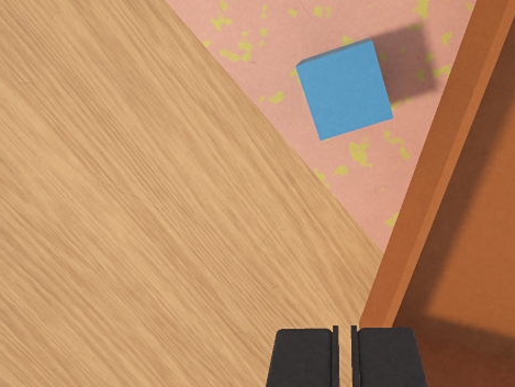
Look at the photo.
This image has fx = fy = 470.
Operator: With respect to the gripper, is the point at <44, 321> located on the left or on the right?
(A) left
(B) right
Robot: (A)
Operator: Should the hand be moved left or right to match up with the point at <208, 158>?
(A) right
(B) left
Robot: (B)
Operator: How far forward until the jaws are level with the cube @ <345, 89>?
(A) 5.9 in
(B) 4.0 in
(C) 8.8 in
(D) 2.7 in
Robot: (B)
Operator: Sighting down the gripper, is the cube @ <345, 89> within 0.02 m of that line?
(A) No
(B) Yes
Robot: (A)
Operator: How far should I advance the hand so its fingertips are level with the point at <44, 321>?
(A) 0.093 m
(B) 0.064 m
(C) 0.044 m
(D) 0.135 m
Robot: (D)
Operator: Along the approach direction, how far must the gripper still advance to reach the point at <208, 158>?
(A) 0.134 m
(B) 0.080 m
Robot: (A)
